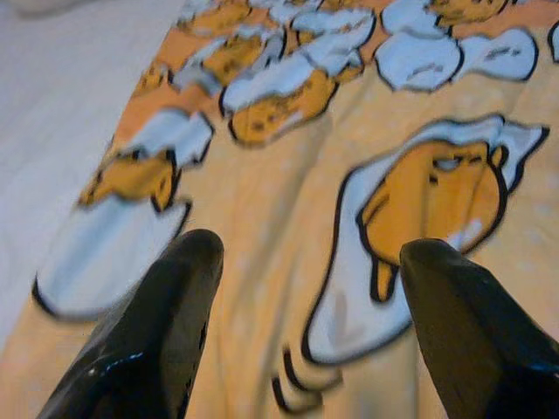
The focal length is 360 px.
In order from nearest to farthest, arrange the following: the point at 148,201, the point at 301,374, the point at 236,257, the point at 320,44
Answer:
the point at 301,374, the point at 236,257, the point at 148,201, the point at 320,44

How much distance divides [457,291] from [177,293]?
0.056 metres

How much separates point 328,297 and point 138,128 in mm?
304

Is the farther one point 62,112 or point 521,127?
point 62,112

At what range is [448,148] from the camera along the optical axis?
295 mm

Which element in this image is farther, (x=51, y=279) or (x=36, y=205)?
(x=36, y=205)

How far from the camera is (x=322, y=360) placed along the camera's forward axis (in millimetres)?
207

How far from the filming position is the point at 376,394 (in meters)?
0.193

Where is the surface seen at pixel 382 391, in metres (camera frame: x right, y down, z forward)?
(0.055, 0.099, 0.193)

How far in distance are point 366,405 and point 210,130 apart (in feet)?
0.972

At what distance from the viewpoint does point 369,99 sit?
14.62 inches

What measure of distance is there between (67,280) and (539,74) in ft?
1.538

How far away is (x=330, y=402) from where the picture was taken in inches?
7.71

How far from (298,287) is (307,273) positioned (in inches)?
0.48

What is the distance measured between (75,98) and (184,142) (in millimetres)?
304

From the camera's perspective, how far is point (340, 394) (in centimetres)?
19.6

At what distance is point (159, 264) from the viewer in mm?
78

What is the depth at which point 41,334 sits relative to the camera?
252mm

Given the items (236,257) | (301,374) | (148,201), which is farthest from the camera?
(148,201)

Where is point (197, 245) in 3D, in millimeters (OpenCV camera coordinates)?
(-22, 9, 93)

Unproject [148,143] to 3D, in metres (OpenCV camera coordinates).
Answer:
(-0.142, -0.071, 0.379)

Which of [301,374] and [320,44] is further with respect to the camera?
[320,44]

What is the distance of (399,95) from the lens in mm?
365
